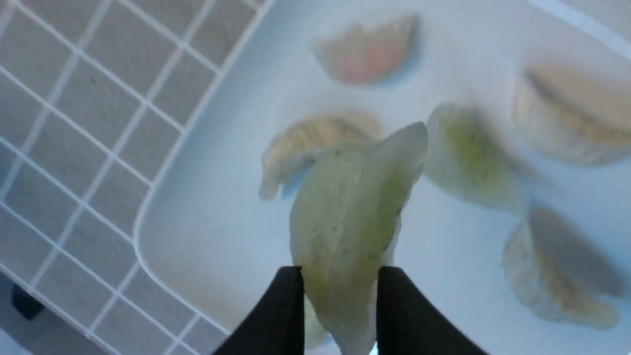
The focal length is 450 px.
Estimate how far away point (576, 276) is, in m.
0.210
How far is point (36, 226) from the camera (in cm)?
25.1
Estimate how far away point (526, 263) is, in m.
0.208
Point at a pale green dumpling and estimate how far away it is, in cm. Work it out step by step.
Position in the image: (467, 168)
Endpoints: (432, 112), (491, 207)
Apparent span = sqrt((491 - 432)**2 + (207 - 112)**2) = 112 px
True span ~ 5.2 cm
Distance = focal length * true span / apparent span = 450 * 5.2 / 112 = 20.9 cm
